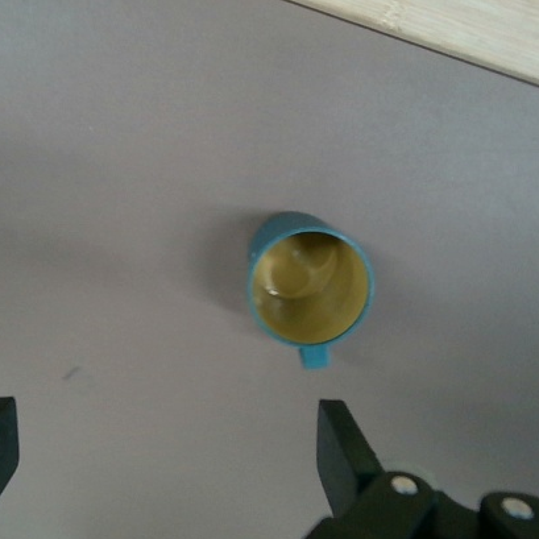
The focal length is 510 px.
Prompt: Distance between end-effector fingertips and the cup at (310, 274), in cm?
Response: Something like 28.2 cm.

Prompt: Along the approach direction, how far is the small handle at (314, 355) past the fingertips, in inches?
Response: I'd say 7.4 in.

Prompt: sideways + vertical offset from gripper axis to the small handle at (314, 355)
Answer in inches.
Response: Move 3.5 in to the right and 1.5 in down.

